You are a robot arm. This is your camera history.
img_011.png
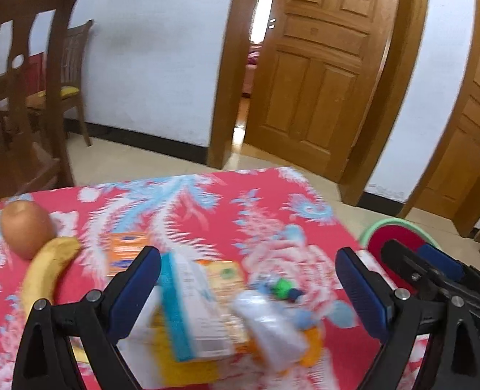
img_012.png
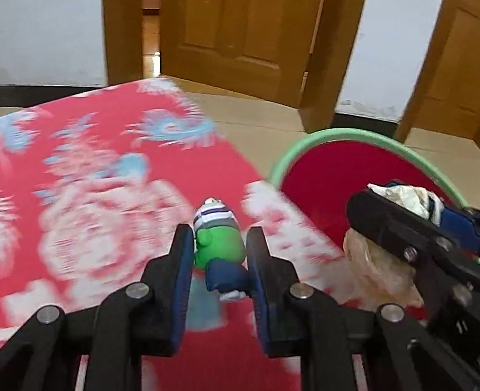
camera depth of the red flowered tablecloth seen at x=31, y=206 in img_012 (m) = 0.188
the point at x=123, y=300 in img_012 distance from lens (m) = 0.075
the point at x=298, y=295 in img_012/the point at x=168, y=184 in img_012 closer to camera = point at x=298, y=295 in img_012
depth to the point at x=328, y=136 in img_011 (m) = 1.333
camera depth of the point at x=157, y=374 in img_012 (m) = 0.132
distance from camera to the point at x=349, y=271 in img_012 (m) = 0.192
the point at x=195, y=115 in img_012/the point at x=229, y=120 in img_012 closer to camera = point at x=195, y=115 in img_012
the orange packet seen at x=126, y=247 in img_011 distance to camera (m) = 0.180
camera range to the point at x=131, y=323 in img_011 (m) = 0.070
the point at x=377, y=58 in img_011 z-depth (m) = 0.915
